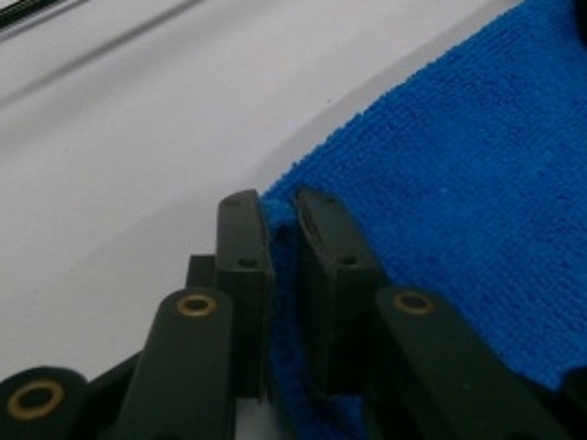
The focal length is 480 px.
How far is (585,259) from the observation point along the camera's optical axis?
0.107 metres

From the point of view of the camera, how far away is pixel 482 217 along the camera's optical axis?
0.106 meters

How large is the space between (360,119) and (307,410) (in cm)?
6.0

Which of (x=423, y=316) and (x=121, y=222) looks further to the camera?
(x=121, y=222)

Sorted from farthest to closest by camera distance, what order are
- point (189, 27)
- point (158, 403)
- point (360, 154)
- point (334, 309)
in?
1. point (189, 27)
2. point (360, 154)
3. point (334, 309)
4. point (158, 403)

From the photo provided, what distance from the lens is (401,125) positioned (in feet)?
0.353

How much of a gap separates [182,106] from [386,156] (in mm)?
57

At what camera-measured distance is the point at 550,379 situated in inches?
3.77

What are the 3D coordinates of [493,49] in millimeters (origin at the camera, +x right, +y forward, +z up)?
(49, 122, 42)

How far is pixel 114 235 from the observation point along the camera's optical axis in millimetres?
110

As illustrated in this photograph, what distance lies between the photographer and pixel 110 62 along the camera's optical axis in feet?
0.421

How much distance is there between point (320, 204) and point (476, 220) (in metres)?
0.037

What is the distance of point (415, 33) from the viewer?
154 mm

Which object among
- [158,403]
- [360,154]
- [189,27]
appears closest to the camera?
[158,403]

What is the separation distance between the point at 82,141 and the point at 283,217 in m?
0.062

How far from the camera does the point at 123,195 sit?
11.4 centimetres

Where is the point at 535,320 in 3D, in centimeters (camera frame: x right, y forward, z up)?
(4.6, 10.0, -1.9)

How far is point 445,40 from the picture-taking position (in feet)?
0.509

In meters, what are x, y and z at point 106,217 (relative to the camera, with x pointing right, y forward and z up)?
(-0.045, 0.111, 0.000)

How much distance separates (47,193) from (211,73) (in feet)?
0.185

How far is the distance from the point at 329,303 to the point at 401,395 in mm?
17

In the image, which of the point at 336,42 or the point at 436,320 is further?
the point at 336,42

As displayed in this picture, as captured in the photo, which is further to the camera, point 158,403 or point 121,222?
point 121,222
